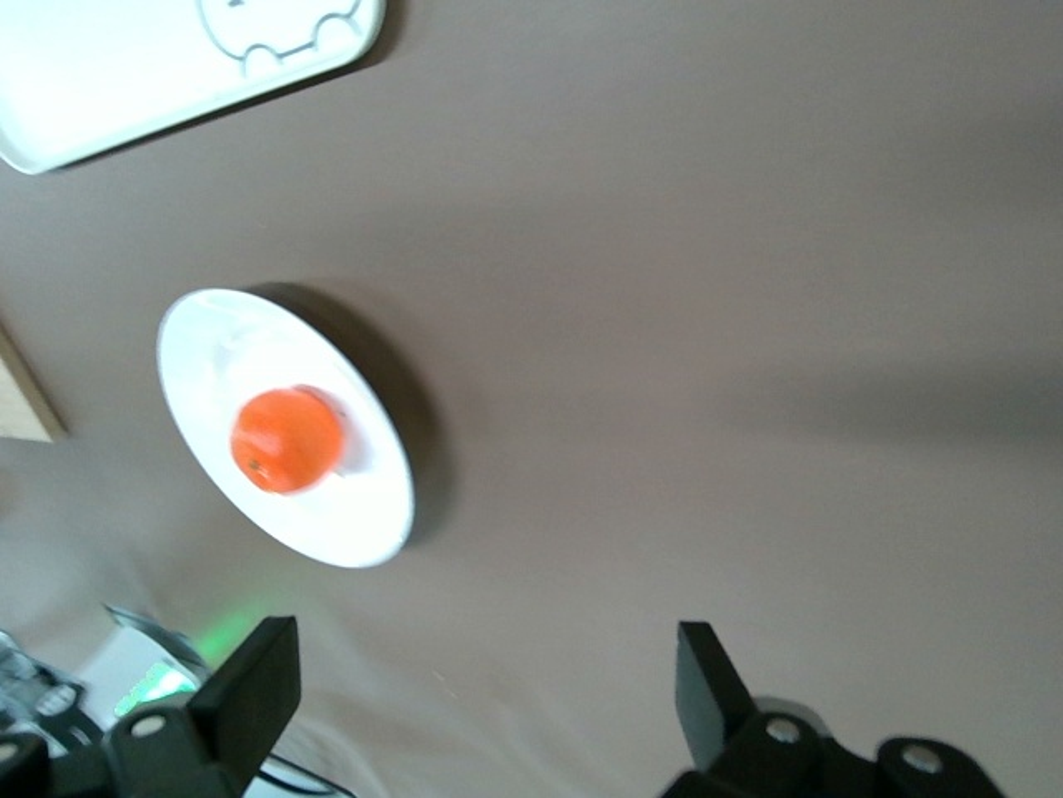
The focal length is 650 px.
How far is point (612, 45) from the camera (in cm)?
25.5
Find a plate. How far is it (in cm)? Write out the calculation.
Pixel: (230, 344)
Edge pixels: (175, 303), (397, 550)
Apparent size = sqrt((397 - 175)^2 + (550 - 303)^2) = 332 px
Actual size ≈ 22.1 cm
Depth = focal length * actual size / apparent size = 650 * 22.1 / 332 = 43.3 cm
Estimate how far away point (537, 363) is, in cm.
34.8
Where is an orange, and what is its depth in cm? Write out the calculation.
Pixel: (286, 441)
Edge pixels: (243, 473), (327, 405)
Apparent size = sqrt((327 - 243)^2 + (473 - 405)^2) = 108 px
Actual size ≈ 6.7 cm
Depth = focal length * actual size / apparent size = 650 * 6.7 / 108 = 40.3 cm
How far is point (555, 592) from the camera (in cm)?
43.3
